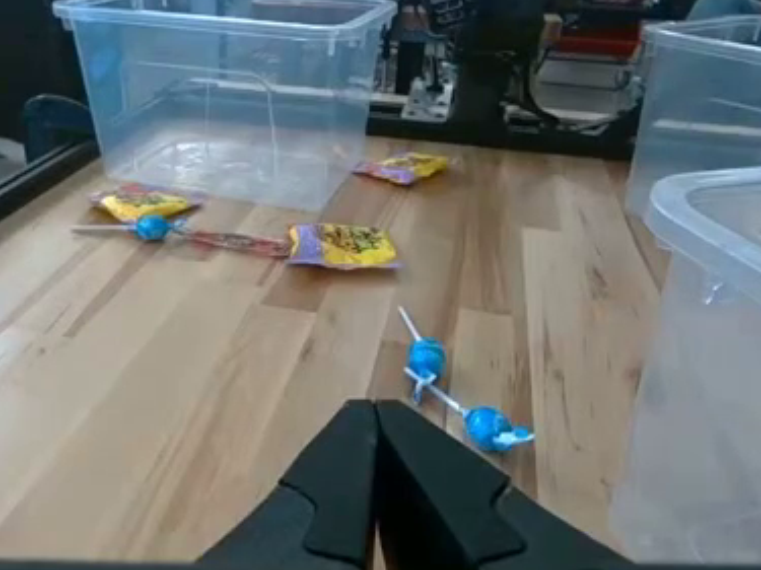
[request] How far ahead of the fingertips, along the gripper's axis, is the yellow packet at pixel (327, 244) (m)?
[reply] About 0.38 m
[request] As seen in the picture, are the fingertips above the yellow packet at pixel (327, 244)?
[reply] No
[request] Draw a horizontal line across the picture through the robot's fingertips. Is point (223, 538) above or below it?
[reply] Below
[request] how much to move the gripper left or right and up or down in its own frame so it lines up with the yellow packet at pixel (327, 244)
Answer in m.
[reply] Left 0.01 m; down 0.06 m
